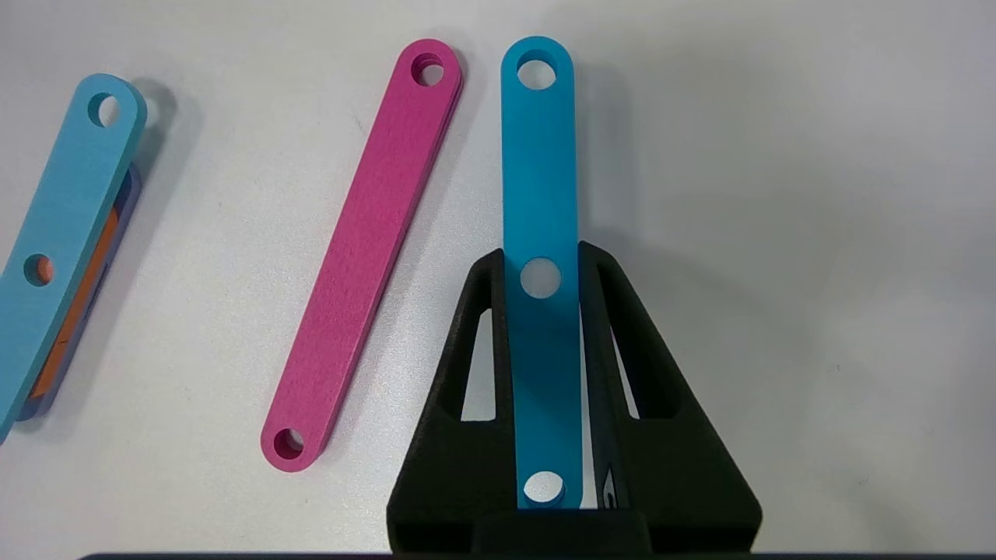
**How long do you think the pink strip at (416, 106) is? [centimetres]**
~12.6cm

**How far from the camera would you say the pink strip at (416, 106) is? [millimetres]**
~136mm

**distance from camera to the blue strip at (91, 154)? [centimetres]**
~14.0cm

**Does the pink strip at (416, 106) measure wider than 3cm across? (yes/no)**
No

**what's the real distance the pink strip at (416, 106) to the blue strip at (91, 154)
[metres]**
~0.093m

